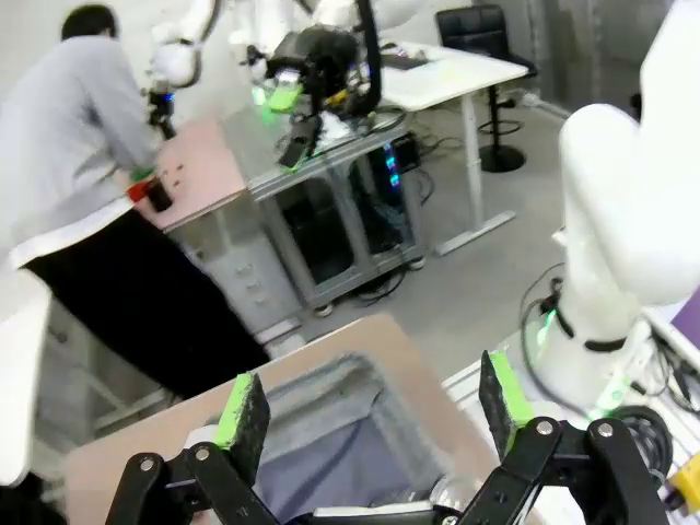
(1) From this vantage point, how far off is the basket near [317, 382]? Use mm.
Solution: 427 mm
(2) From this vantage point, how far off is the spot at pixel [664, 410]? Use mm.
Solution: 433 mm
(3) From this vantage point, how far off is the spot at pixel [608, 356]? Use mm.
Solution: 415 mm
